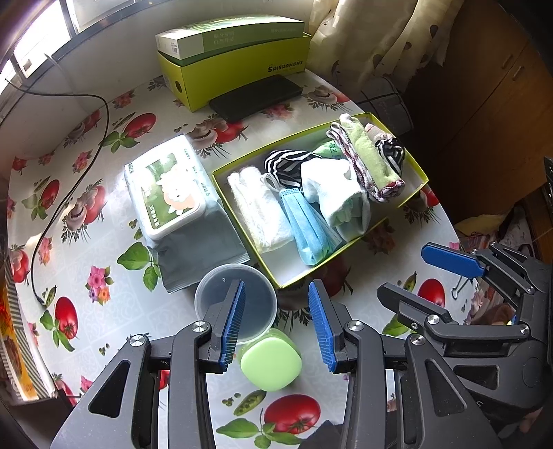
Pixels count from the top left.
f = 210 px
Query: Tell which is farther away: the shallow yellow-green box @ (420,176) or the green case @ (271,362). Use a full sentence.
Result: Given the shallow yellow-green box @ (420,176) and the green case @ (271,362), the farther one from the lens is the shallow yellow-green box.
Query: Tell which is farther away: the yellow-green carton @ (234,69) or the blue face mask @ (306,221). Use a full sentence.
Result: Given the yellow-green carton @ (234,69) and the blue face mask @ (306,221), the farther one from the lens is the yellow-green carton.
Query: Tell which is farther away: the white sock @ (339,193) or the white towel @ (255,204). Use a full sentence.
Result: Given the white sock @ (339,193) and the white towel @ (255,204), the farther one from the lens is the white towel.
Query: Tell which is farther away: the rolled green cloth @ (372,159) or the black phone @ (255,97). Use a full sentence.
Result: Given the rolled green cloth @ (372,159) and the black phone @ (255,97), the farther one from the lens is the black phone.
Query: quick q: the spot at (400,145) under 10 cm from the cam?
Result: no
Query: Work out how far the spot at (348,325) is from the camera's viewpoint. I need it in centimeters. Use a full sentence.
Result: In this image, the depth of the spot at (348,325) is roughly 7.9 cm.
